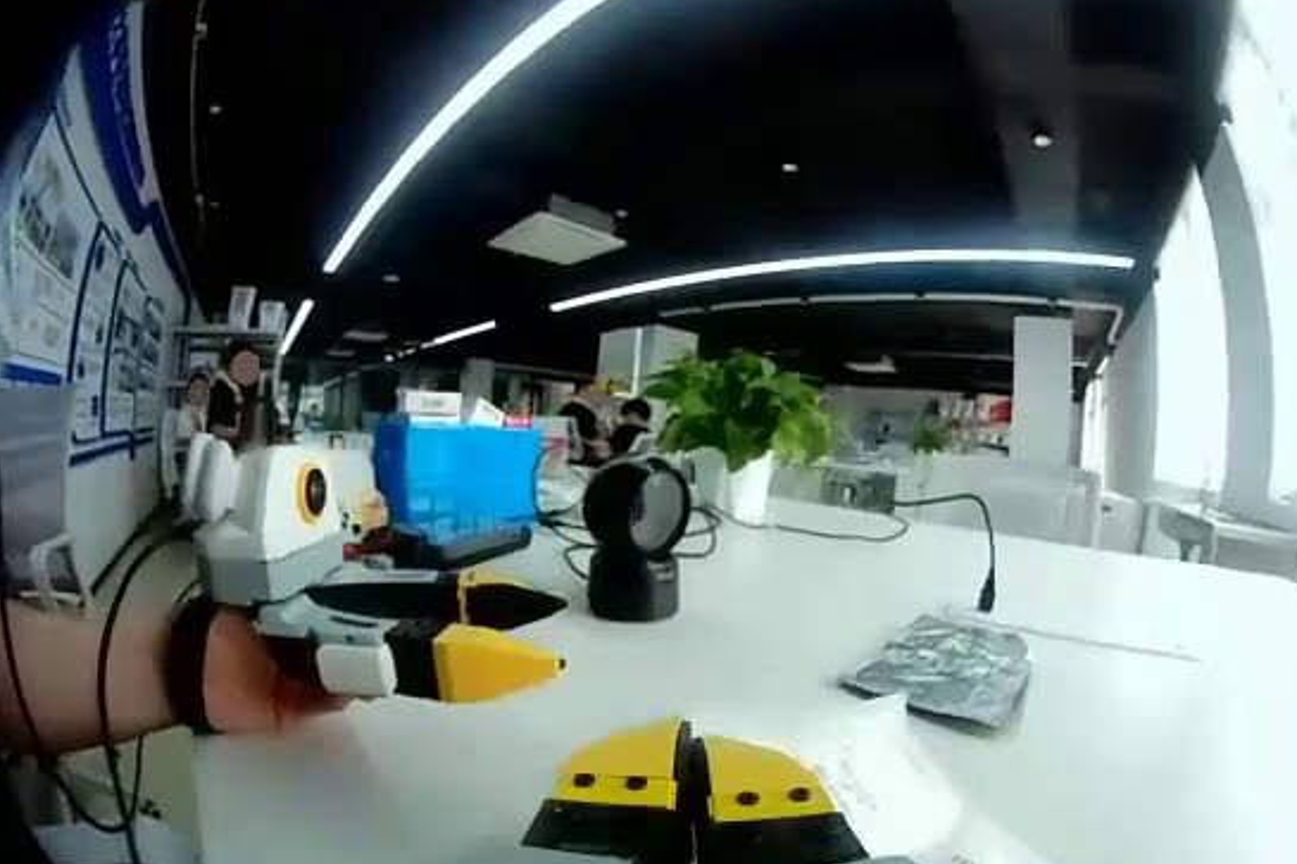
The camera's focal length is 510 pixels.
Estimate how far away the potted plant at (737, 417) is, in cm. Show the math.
Physical size ≈ 25.2 cm
Opposite edges: (676, 358), (777, 456)
Size in the image = √((777 − 676)² + (456 − 358)²) = 141 px
Distance from the camera = focal length × physical size ÷ size in the image = 510 × 25.2 ÷ 141 = 91.1 cm
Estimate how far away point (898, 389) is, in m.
5.387
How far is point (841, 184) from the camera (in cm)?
295.8
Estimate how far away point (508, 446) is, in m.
0.668
